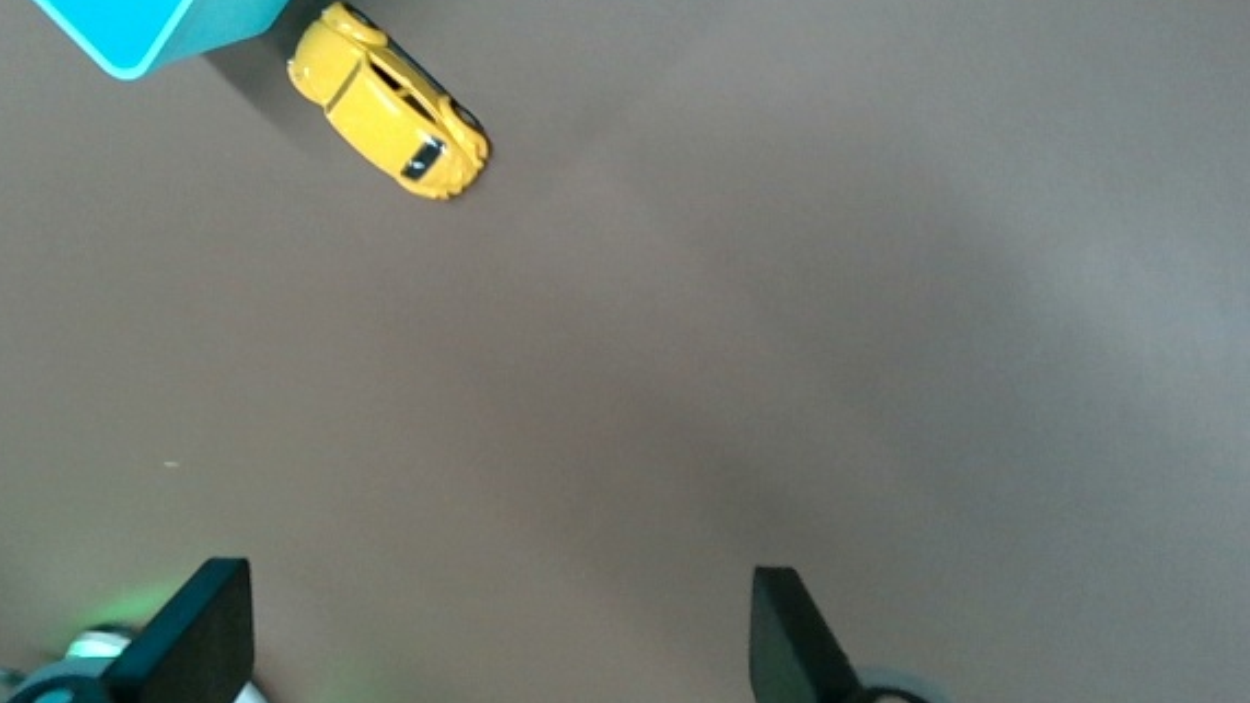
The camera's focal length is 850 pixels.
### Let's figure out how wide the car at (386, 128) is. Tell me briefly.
To fit around the car at (386, 128), the fingers should spread 49 mm.

